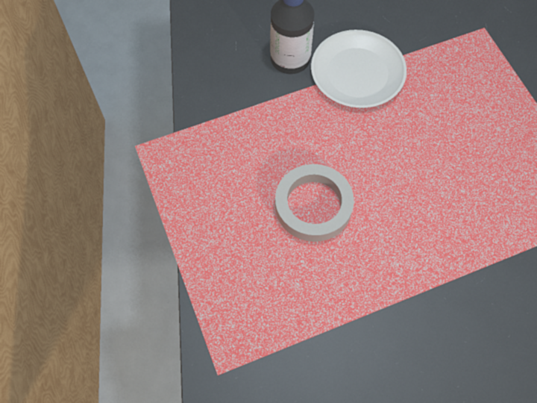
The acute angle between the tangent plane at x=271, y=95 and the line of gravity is 88 deg.
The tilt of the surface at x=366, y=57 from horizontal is 0 deg.
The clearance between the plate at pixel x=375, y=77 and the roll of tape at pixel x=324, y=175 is 0.114m.
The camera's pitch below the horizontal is 65 deg.
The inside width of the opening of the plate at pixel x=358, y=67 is 0.139m.
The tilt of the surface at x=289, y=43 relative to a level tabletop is 90 deg.
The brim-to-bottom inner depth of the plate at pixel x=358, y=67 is 0.012m.
